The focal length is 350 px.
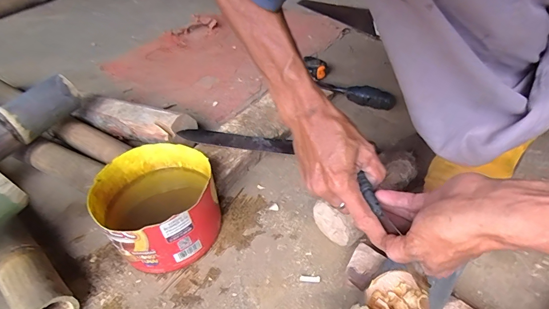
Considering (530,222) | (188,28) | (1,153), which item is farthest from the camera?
(188,28)

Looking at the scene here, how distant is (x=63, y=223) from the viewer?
540mm

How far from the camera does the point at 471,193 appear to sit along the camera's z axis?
0.246m

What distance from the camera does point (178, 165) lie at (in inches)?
20.61

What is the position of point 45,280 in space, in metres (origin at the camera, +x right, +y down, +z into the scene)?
(-0.266, 0.146, 0.404)

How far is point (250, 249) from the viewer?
472 millimetres

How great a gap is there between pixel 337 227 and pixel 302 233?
63mm

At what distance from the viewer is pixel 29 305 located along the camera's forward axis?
377 millimetres

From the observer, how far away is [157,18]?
1317mm

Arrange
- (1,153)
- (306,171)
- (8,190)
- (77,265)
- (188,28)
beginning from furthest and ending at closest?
(188,28) → (1,153) → (77,265) → (8,190) → (306,171)

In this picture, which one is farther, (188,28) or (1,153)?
(188,28)

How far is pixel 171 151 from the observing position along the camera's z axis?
1.670 feet

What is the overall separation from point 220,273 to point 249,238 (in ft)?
0.207

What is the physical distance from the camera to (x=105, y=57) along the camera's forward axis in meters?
1.076

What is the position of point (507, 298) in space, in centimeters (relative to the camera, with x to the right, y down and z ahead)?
(25.9, 16.0, 38.6)

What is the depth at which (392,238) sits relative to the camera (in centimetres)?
29.8

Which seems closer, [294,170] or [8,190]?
[8,190]

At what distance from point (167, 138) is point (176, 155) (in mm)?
93

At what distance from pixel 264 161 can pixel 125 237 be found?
0.262 m

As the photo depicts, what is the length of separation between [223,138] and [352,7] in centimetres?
67.7

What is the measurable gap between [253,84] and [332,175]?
1.649ft

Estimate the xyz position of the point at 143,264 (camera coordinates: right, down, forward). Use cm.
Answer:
(-16.7, 14.0, 44.2)

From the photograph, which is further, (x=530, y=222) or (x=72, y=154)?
(x=72, y=154)
